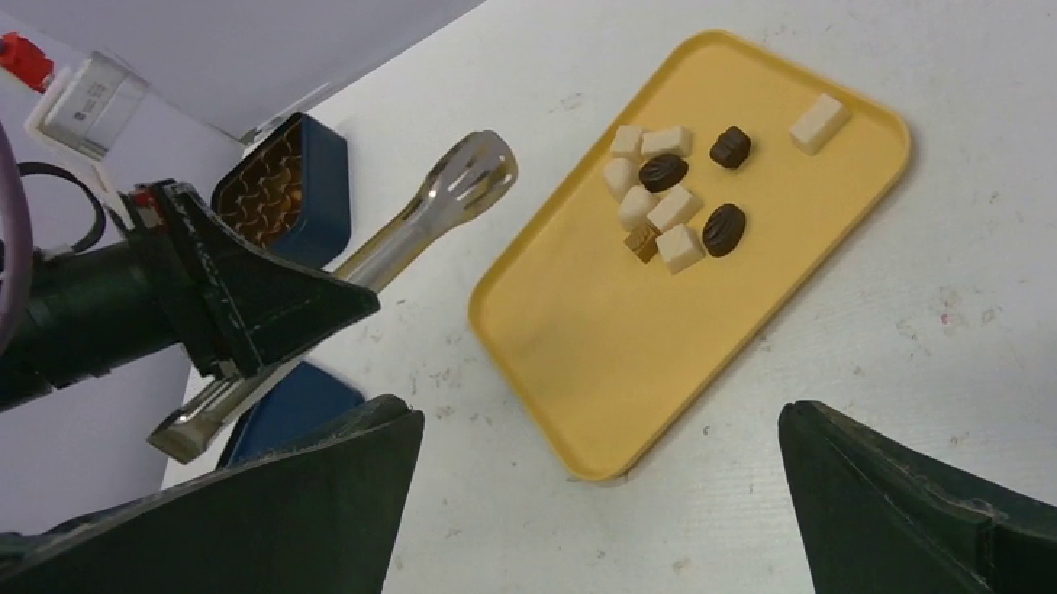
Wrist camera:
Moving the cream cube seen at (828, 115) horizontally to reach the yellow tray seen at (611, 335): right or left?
left
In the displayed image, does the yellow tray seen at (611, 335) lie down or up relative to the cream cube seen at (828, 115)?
down
